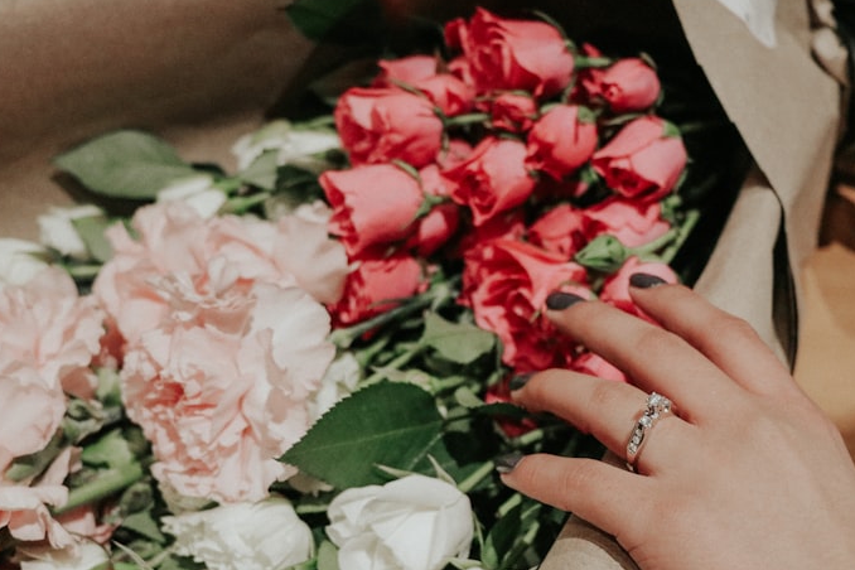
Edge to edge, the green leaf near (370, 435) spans 2.5cm.
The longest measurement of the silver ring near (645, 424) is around 2.0cm.
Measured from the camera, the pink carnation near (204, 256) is 26.9cm away.
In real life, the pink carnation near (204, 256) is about 6.9cm long.
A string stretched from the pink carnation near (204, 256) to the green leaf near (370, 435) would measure 7.0cm.
